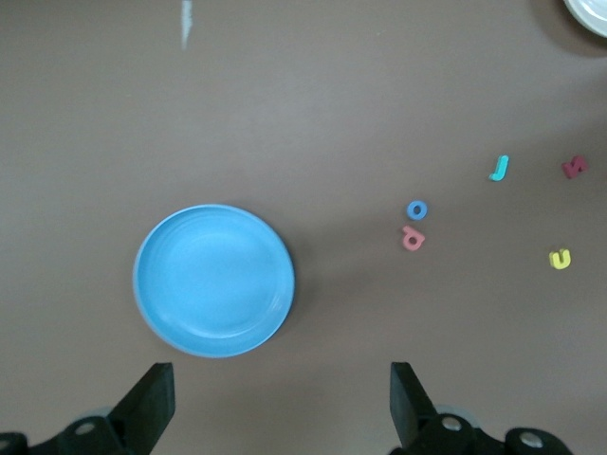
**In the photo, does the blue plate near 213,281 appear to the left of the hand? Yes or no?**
Yes.

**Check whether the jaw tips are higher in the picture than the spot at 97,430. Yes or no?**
Yes.

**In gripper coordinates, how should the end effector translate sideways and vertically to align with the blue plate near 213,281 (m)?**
0.110 to the left and 0.029 down

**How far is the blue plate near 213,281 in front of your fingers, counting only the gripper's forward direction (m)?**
0.309

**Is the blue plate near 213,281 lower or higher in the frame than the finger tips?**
Higher.

